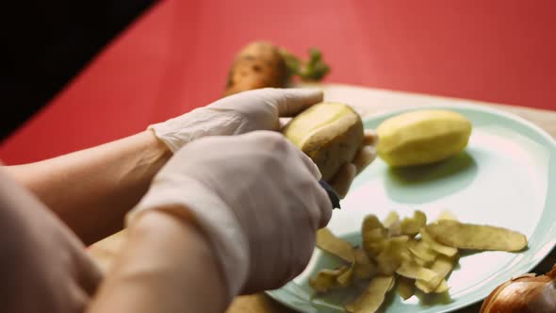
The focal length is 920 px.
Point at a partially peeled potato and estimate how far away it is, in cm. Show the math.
Position in the image: (327, 135)
Opposite edges: (290, 121), (358, 148)
Span in the image = √((358 − 290)² + (148 − 121)²) = 73 px
Actual span ≈ 5.8 cm
Depth = focal length × actual span ÷ span in the image = 920 × 5.8 ÷ 73 = 73.1 cm
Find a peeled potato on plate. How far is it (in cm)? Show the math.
Position in the image: (422, 137)
Opposite edges: (377, 146), (470, 128)
Span in the image = √((470 − 377)² + (146 − 128)²) = 95 px
Actual span ≈ 8.5 cm
Depth = focal length × actual span ÷ span in the image = 920 × 8.5 ÷ 95 = 82.3 cm
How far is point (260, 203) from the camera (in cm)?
58.2
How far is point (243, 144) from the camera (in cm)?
59.2
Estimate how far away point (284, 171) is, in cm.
60.4
